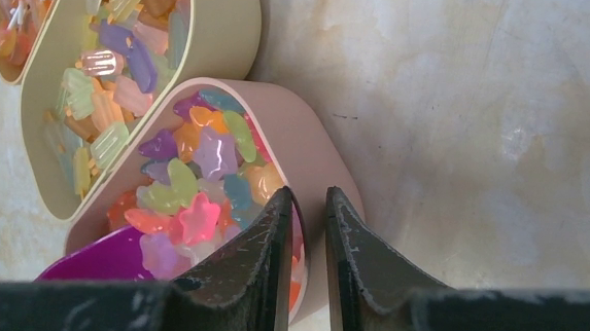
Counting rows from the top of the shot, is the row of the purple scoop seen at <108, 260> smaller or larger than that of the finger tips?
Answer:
larger
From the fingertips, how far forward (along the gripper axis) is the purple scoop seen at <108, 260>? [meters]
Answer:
0.016
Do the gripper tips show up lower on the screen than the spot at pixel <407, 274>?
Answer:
no
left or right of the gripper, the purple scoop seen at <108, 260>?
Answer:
left
